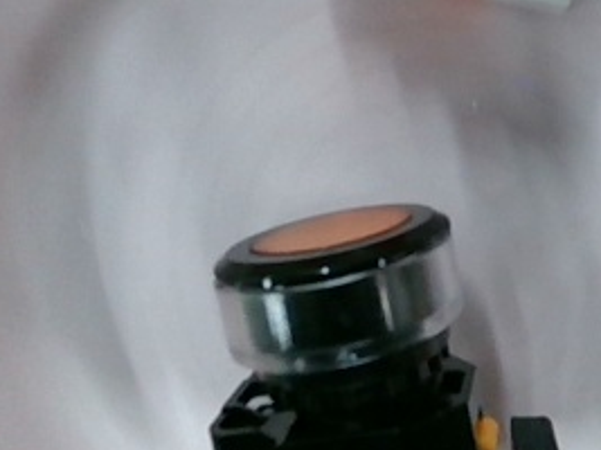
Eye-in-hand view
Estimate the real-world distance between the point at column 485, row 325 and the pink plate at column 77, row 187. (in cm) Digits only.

8.2

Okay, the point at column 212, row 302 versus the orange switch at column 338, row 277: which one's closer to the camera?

orange switch at column 338, row 277

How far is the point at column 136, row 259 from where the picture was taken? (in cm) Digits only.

17.8

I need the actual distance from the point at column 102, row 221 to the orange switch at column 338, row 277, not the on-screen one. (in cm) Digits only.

7.6

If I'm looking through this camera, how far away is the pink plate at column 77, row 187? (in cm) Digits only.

17.7

